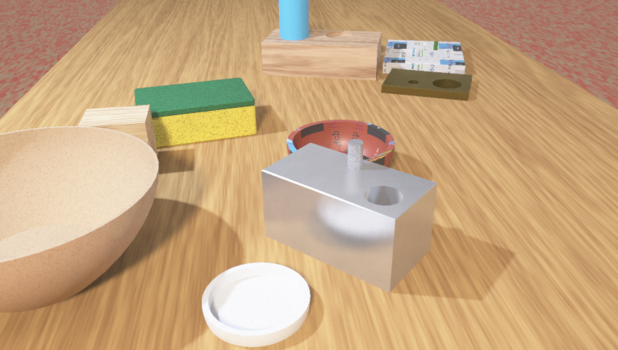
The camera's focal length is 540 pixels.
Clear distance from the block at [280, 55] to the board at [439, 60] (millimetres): 5 millimetres
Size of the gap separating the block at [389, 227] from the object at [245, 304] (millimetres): 25 millimetres
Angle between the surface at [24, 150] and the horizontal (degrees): 71°
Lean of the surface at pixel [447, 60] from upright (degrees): 89°
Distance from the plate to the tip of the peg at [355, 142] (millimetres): 16 millimetres
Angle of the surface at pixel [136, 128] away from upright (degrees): 0°
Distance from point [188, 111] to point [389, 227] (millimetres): 241 millimetres
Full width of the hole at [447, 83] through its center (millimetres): 31 millimetres
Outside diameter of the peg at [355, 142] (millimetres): 9 millimetres
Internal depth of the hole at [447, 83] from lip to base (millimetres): 8 millimetres
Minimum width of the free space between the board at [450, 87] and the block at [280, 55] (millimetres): 14 millimetres
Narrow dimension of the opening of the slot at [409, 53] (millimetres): 18 millimetres
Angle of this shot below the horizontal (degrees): 29°
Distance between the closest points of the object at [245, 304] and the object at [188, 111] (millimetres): 191 millimetres
